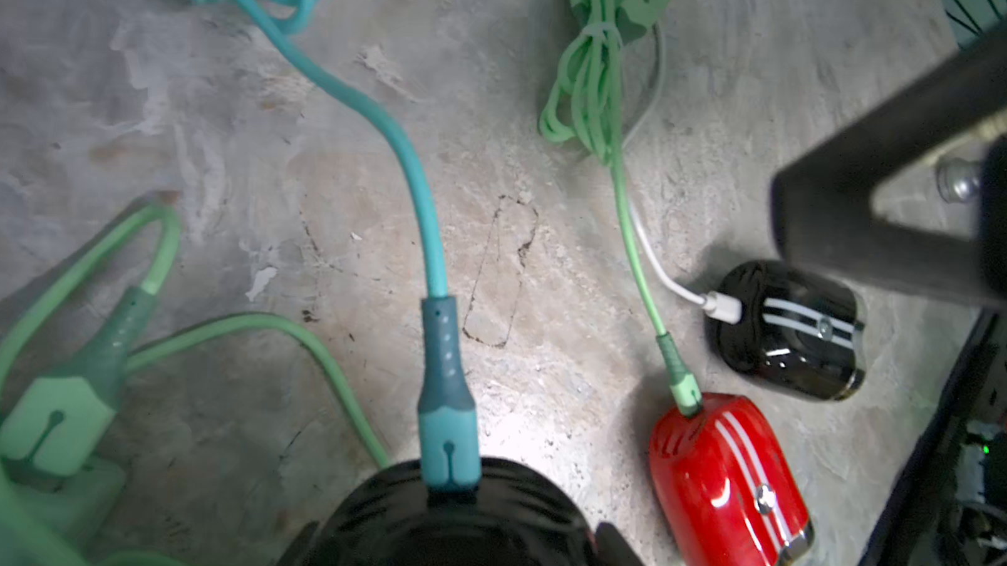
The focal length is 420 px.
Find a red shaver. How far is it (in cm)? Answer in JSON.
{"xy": [728, 494], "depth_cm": 15.4}
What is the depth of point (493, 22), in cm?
16.6
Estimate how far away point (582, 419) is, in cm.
16.7
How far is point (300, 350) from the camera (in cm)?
12.9
